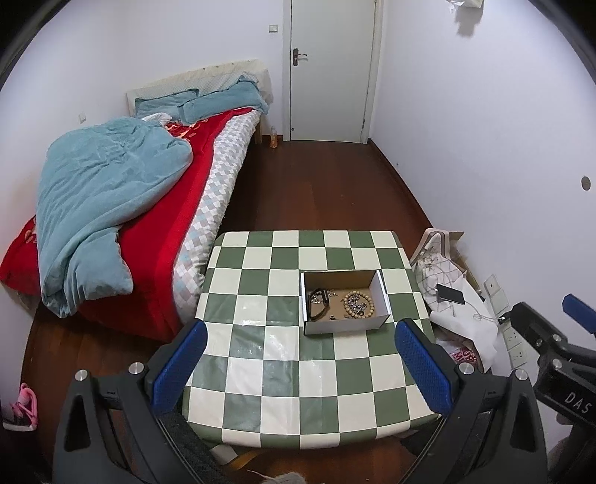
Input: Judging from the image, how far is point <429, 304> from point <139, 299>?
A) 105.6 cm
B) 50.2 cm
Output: A
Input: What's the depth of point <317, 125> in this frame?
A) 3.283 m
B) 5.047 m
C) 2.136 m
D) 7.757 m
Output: C
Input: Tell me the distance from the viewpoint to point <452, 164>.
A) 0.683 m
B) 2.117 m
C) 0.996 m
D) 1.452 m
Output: C
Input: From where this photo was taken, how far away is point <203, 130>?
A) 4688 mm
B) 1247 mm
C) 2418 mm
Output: B
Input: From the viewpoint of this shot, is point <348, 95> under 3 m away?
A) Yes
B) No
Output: A
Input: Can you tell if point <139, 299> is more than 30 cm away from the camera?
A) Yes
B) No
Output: A
